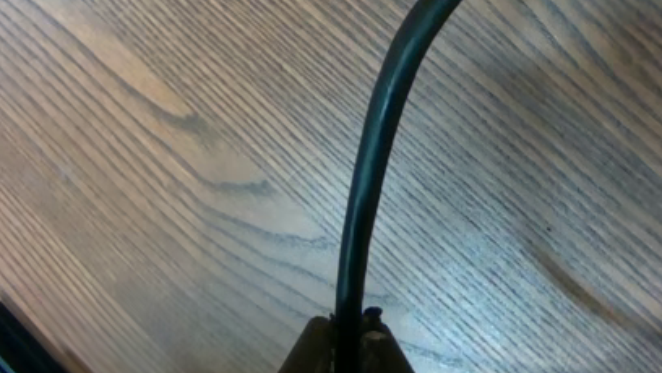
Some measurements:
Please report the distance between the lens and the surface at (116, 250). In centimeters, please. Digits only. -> 25.8
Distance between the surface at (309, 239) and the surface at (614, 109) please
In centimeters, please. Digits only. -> 11.3
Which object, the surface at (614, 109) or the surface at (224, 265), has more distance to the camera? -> surface at (224, 265)
